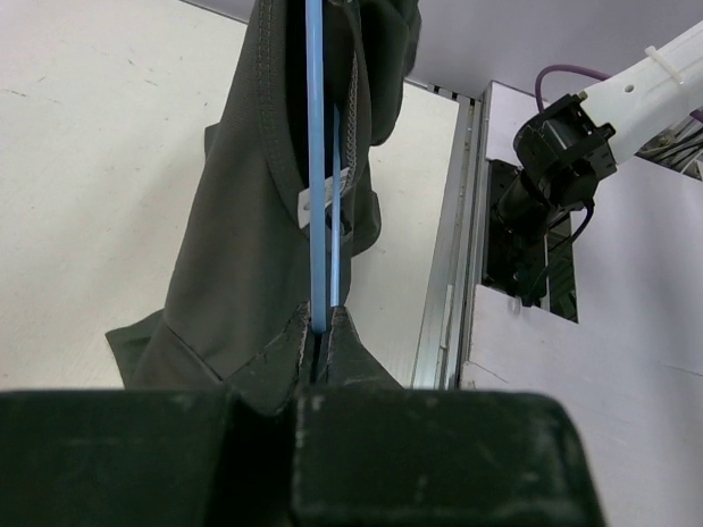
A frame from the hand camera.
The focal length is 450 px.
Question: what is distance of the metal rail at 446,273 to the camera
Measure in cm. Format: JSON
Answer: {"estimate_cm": 46.9}

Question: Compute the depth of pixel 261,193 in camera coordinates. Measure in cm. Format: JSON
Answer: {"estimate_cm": 21.0}

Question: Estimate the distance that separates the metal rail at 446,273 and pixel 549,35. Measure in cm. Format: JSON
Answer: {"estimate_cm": 41.1}

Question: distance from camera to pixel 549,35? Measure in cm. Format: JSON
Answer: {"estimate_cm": 63.1}

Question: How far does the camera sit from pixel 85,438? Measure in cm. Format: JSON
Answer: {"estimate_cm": 3.3}

